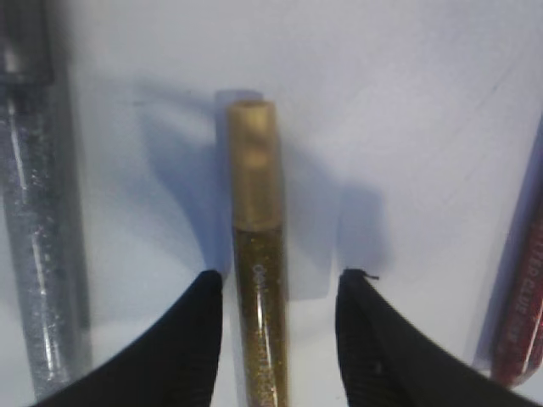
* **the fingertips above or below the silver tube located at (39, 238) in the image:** Below
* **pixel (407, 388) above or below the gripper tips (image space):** Below
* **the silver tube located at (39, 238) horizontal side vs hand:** Left
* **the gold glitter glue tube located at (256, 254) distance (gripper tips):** 0.7 in
